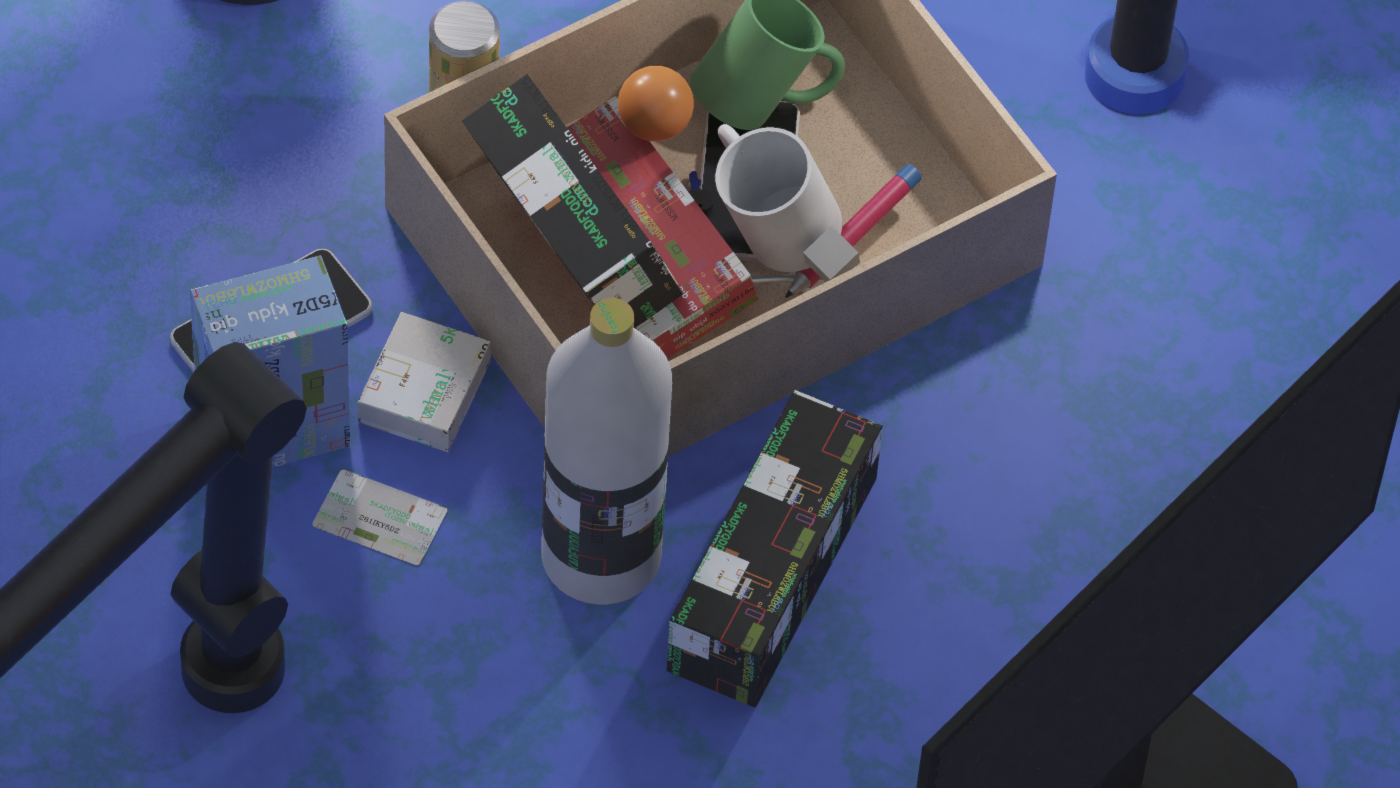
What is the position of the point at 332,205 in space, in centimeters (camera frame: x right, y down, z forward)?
(-27.8, -14.3, 447.1)

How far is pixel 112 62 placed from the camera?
453.6cm

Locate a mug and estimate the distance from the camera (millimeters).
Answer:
(763, 62), 4442 millimeters

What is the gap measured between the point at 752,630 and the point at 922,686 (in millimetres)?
146

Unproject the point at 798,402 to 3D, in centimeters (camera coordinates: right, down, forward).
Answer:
(7.2, 0.6, 430.1)

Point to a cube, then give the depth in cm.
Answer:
(831, 255), 436.4 cm

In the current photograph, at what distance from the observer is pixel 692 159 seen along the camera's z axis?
4503mm

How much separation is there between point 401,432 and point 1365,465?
28.44 inches

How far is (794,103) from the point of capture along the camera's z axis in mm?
4536

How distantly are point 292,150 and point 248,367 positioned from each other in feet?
1.84

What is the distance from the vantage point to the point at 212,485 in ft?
13.23

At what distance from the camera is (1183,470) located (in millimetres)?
4370

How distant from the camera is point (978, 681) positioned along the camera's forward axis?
4.26 meters

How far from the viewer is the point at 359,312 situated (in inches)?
173.59

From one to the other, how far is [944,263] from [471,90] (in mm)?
376

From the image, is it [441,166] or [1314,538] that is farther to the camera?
[441,166]

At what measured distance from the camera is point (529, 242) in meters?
4.46

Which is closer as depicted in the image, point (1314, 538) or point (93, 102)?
point (1314, 538)
